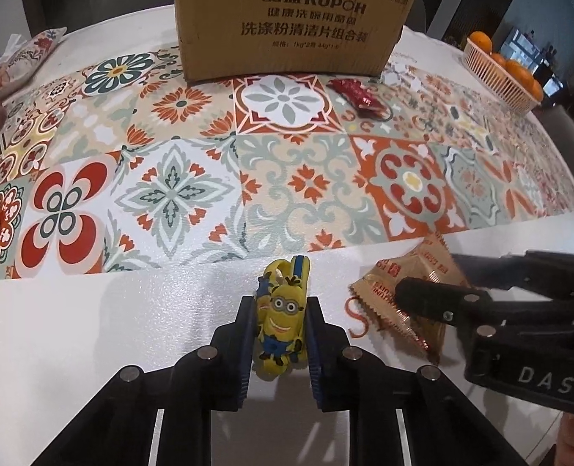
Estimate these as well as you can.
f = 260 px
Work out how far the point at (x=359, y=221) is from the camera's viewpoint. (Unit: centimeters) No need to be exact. 17 centimeters
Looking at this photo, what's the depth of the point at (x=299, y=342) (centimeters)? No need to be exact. 10 centimeters
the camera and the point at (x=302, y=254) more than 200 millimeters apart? No
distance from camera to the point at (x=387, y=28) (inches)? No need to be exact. 8 inches
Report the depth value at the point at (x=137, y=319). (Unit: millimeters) 121 millimeters
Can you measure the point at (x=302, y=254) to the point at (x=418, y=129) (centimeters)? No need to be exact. 20 centimeters
